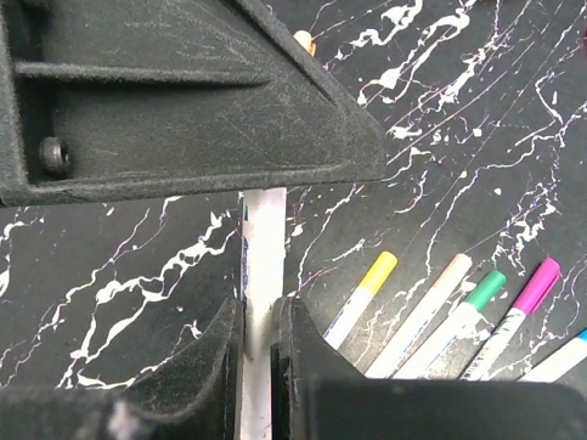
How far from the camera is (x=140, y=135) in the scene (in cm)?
10.4

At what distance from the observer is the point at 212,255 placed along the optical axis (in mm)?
350

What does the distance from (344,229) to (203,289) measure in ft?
0.36

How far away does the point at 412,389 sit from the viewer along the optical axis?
3.4 centimetres

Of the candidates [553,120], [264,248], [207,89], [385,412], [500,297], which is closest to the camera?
[385,412]

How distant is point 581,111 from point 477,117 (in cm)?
7.6

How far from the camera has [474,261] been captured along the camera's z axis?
12.96 inches

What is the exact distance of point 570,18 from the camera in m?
0.39

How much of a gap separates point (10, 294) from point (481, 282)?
1.127 feet

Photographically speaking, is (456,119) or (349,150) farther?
(456,119)

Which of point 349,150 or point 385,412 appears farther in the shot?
point 349,150

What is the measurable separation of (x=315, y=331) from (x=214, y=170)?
4.3 centimetres

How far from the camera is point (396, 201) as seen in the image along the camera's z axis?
350 millimetres

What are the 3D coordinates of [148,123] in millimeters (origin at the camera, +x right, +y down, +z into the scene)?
(-31, -21, 104)

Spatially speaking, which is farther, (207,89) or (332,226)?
(332,226)

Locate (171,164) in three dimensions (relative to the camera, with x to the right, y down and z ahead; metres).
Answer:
(-0.027, -0.012, 0.106)

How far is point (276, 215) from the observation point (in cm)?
13.8

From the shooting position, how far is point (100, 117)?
102mm

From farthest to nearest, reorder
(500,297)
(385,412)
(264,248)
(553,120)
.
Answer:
1. (553,120)
2. (500,297)
3. (264,248)
4. (385,412)

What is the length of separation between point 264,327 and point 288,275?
19.7 centimetres

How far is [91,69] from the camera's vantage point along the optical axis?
0.09 meters

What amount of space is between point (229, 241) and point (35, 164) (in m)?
0.26

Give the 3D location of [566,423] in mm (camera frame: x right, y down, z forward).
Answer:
(19, 14, 33)
